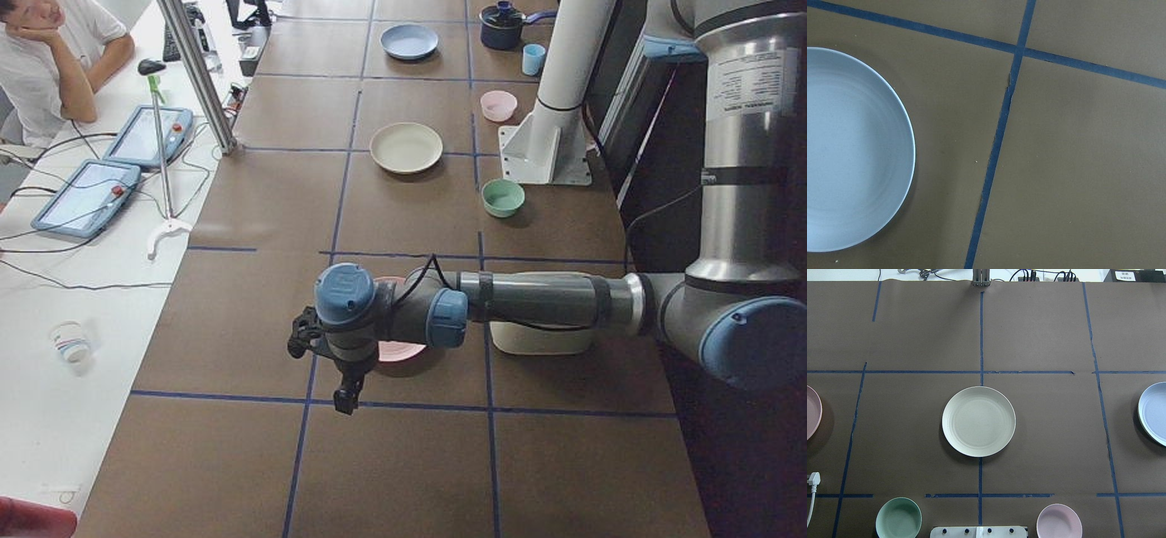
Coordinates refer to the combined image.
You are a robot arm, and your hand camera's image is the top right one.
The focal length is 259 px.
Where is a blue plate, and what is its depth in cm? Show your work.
Location: (852, 152)
Edge pixels: (861, 62), (861, 241)
Apparent size = 241 − 62 = 179 px
Actual size ≈ 20.3 cm
Depth = focal length × actual size ÷ apparent size = 259 × 20.3 ÷ 179 = 29.4 cm
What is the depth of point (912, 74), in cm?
30.9
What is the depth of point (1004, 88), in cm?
31.0
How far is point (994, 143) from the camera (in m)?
0.314
